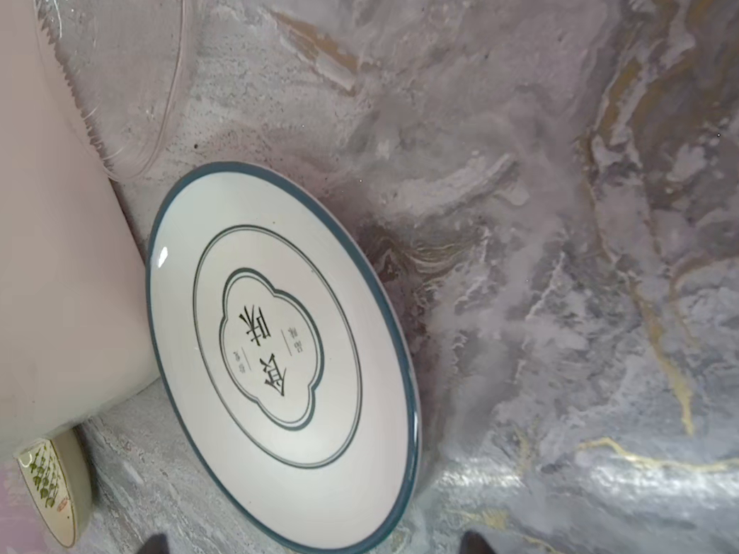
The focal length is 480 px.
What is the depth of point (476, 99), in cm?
14.5
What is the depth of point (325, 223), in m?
0.173
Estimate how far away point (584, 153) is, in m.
0.130
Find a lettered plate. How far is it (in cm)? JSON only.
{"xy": [275, 332], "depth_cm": 23.0}
